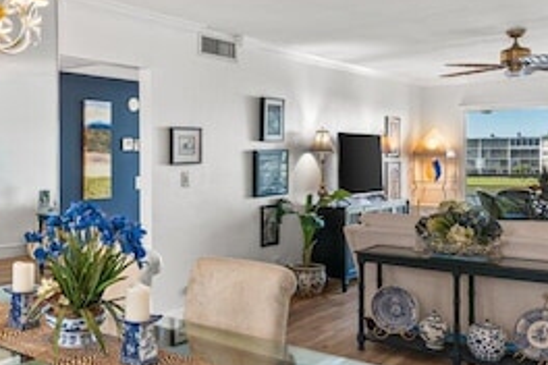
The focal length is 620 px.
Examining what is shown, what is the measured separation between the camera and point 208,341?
7.49 ft

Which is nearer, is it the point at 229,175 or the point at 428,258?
the point at 428,258

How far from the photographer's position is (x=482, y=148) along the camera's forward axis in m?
10.2

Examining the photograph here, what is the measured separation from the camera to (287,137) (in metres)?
6.73

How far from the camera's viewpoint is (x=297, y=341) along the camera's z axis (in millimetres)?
4728

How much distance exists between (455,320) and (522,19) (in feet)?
8.86

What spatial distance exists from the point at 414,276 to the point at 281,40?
2.63m

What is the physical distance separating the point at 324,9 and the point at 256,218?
2174mm

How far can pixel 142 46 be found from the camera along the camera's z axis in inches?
185

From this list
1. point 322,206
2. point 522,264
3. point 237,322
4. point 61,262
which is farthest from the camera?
point 322,206

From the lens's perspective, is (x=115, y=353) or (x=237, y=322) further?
(x=237, y=322)

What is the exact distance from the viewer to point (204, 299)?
8.42 feet

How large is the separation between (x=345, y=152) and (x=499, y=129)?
3.28m

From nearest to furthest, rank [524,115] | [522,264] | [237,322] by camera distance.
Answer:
[237,322]
[522,264]
[524,115]

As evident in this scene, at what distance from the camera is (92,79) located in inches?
225

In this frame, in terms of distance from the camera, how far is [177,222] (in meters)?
5.13

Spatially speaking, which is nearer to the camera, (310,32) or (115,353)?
(115,353)

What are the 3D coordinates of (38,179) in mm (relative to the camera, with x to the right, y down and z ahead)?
(-1496, -18, 3753)

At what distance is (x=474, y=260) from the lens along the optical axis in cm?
429

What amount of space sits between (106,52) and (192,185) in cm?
144

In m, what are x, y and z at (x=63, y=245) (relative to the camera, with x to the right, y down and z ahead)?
(-0.70, 0.21, 1.98)

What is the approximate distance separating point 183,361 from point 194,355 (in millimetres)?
87

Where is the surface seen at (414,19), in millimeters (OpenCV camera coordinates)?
(1089, -1344, 5472)
